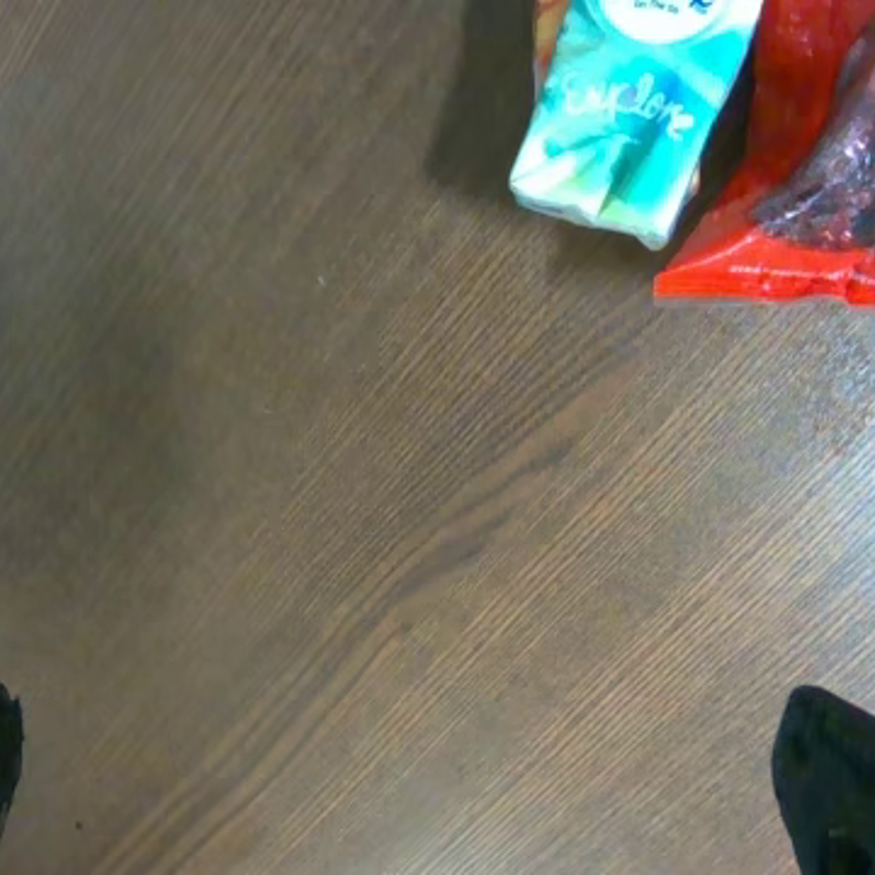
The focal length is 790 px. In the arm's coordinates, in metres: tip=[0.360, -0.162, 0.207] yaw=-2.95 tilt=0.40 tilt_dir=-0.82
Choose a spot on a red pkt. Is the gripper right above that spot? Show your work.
Red pkt: pixel (847, 219)
Where the gripper would land: (519, 475)
Error right in the image ≈ 0.095 m
Error up in the image ≈ 0.084 m
Image right, in the arm's axes = (cos(yaw), sin(yaw)) = (cos(-2.95), sin(-2.95)) = (-0.982, -0.190)
Image up, in the arm's axes = (-sin(yaw), cos(yaw)) = (0.190, -0.982)
Move = error right · image right + error up · image up = 0.095 · (-0.982, -0.190) + 0.084 · (0.190, -0.982) = (-0.077, -0.101) m
New position = tip + move = (0.360, -0.162) + (-0.077, -0.101) = (0.283, -0.263) m
Length of the move = √((-0.077)² + (-0.101)²) = 0.127 m
Lined up (within 0.02 m)? 0.127 ≥ 0.02, so no
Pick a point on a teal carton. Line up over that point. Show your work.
Teal carton: pixel (652, 52)
Where the gripper would land: (519, 475)
Error right in the image ≈ 0.040 m
Error up in the image ≈ 0.135 m
Image right, in the arm's axes = (cos(yaw), sin(yaw)) = (cos(-2.95), sin(-2.95)) = (-0.982, -0.190)
Image up, in the arm's axes = (-sin(yaw), cos(yaw)) = (0.190, -0.982)
Move = error right · image right + error up · image up = 0.040 · (-0.982, -0.190) + 0.135 · (0.190, -0.982) = (-0.014, -0.140) m
New position = tip + move = (0.360, -0.162) + (-0.014, -0.140) = (0.346, -0.302) m
Length of the move = √((-0.014)² + (-0.140)²) = 0.141 m
Lined up before the move (within 0.02 m)? 0.141 ≥ 0.02, so no
